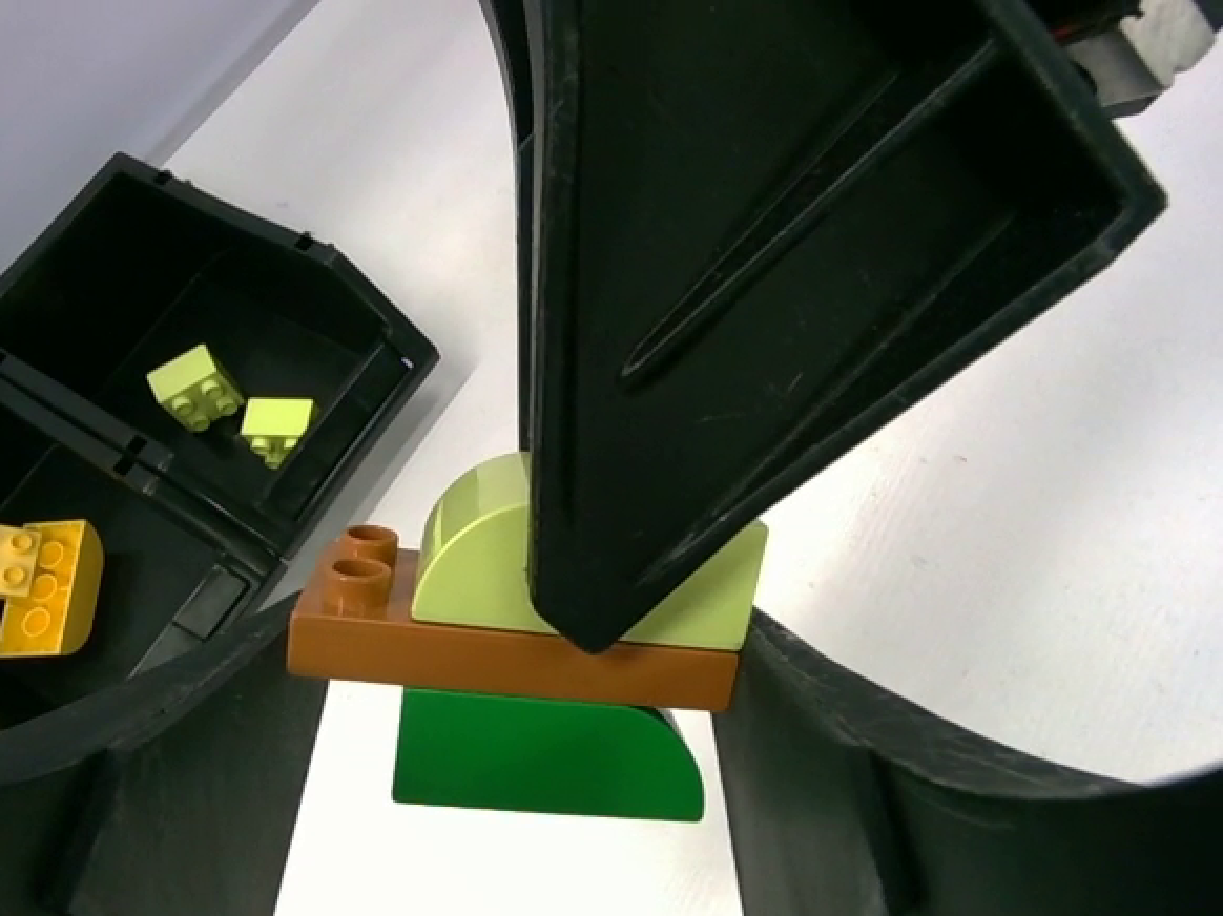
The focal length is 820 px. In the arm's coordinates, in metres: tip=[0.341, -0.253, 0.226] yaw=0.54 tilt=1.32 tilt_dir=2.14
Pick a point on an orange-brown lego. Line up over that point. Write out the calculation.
Orange-brown lego: at (351, 629)
Where the gripper would land: (512, 610)
Error right in the picture ≈ -0.015 m
Error up in the picture ≈ -0.014 m
Picture right, in the arm's axes = (cos(yaw), sin(yaw)) = (cos(0.54), sin(0.54)) = (0.858, 0.514)
Picture up, in the arm's axes = (-sin(yaw), cos(yaw)) = (-0.514, 0.858)
Move = error right × picture right + error up × picture up = -0.015 × (0.858, 0.514) + (-0.014) × (-0.514, 0.858) = (-0.006, -0.020) m
Target = tip + move = (0.341, -0.253) + (-0.006, -0.020) = (0.335, -0.273) m
Distance to move = √((-0.006)² + (-0.020)²) = 0.021 m
Already lined up (within 0.02 m)? 0.021 ≥ 0.02, so no
